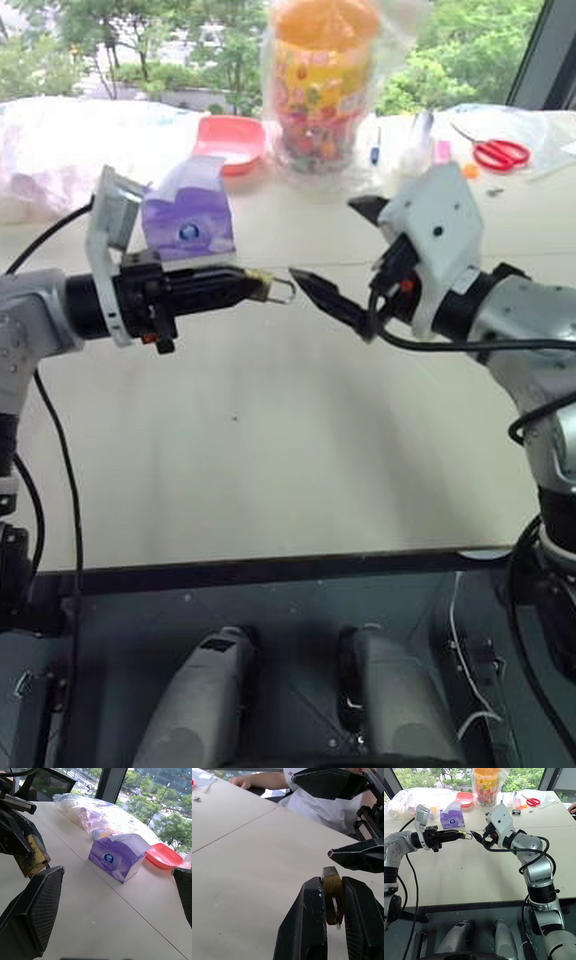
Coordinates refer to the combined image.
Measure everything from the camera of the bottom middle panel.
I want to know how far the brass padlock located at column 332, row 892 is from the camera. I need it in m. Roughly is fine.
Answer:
approximately 0.09 metres
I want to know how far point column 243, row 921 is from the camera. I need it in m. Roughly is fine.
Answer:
approximately 0.25 metres
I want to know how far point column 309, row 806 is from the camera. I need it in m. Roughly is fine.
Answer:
approximately 0.87 metres
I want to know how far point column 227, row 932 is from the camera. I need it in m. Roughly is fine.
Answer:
approximately 0.23 metres
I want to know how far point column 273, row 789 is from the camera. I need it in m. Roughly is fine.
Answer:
approximately 0.95 metres
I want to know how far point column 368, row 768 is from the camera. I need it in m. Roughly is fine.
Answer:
approximately 0.18 metres
